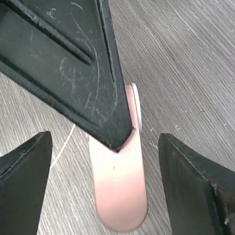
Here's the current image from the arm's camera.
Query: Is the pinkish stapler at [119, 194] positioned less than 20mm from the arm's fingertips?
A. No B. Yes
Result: A
